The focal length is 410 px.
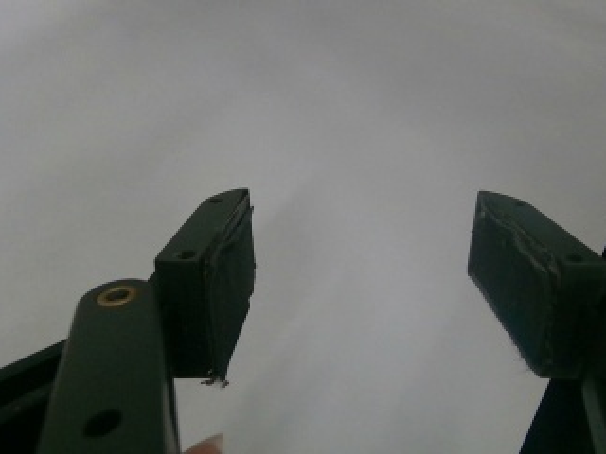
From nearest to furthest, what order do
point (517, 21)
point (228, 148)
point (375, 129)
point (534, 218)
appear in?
1. point (534, 218)
2. point (228, 148)
3. point (375, 129)
4. point (517, 21)

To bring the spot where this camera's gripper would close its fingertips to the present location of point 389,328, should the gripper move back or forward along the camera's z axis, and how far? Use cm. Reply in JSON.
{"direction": "forward", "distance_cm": 8.4}

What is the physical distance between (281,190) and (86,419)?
165 millimetres

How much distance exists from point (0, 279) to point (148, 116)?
0.322ft

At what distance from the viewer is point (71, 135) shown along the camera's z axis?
0.206 m

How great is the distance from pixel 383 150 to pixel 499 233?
14.7 cm

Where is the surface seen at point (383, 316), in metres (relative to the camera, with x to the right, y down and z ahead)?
(0.038, 0.043, 0.193)

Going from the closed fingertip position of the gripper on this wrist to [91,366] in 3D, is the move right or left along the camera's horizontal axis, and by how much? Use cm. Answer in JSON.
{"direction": "left", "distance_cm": 4.4}

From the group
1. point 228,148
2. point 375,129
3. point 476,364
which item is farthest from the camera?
point 375,129

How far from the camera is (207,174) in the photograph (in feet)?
0.685

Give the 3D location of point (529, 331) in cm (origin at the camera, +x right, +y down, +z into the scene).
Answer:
(4.7, 2.2, 8.2)

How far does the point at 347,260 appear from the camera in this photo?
0.202 meters

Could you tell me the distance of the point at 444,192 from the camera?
0.746 feet

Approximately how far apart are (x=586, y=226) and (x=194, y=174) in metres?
0.226

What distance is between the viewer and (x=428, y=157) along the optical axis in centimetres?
23.5

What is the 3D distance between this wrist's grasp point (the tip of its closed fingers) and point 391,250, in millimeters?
107

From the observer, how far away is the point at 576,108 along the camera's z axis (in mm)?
275

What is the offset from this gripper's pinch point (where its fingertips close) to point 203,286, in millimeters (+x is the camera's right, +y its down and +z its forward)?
(-32, 16, -29)

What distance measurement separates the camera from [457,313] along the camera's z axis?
0.199 meters

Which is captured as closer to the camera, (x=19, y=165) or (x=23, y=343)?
(x=23, y=343)

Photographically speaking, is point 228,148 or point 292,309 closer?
point 292,309

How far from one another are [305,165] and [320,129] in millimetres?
26

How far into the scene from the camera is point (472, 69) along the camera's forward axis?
0.273 metres

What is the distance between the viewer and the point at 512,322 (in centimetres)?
8.8

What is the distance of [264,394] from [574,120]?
0.881 ft

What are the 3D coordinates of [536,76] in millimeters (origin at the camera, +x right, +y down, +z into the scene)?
(168, -108, 281)

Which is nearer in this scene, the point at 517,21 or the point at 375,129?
the point at 375,129
